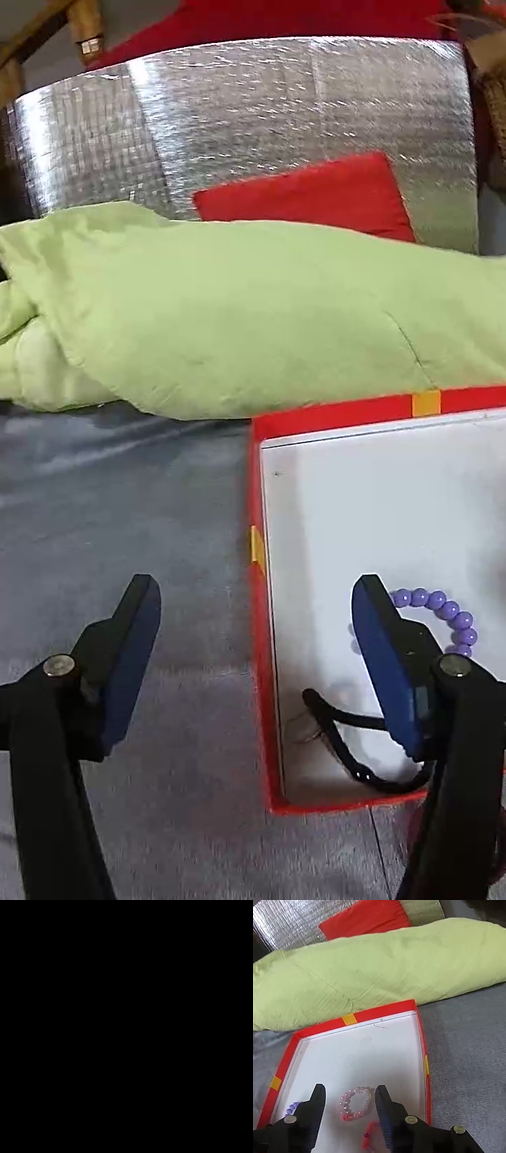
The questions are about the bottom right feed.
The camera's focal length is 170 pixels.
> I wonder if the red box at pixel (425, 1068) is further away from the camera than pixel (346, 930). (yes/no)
no
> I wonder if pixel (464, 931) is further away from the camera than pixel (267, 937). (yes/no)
no
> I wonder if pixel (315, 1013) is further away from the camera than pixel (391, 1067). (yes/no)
yes
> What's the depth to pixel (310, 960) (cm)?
30.7 centimeters
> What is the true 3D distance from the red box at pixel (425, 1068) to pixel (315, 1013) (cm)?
25.6 centimeters
